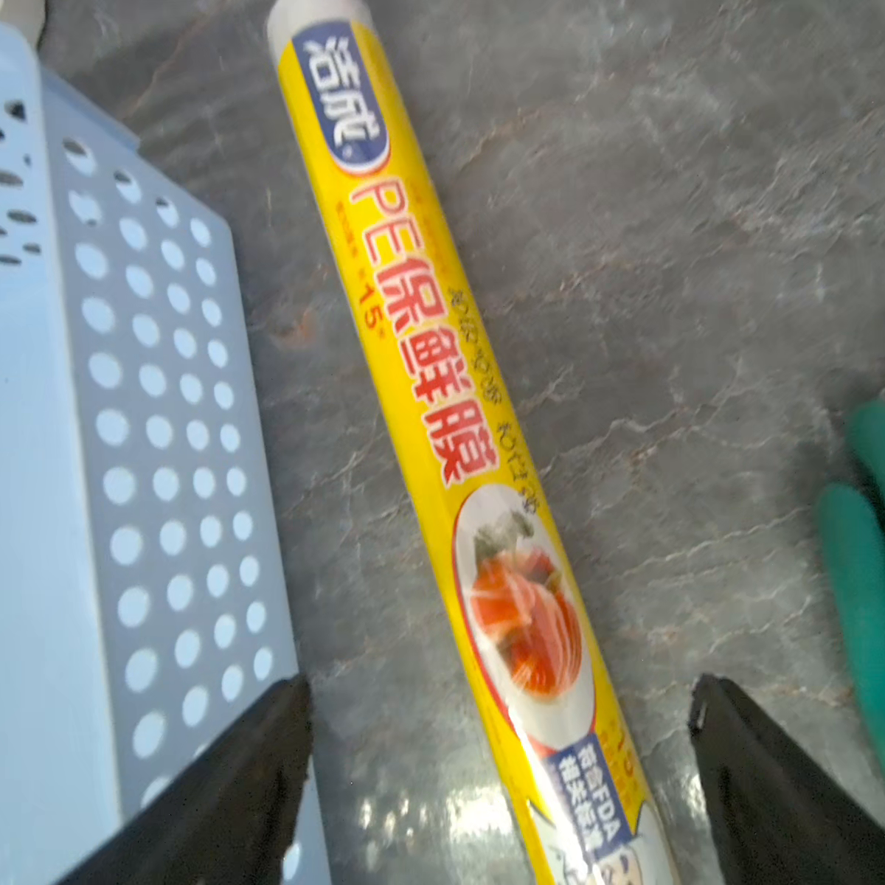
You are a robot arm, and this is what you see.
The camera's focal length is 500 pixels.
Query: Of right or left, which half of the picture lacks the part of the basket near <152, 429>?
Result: right
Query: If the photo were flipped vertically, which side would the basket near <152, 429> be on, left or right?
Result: left
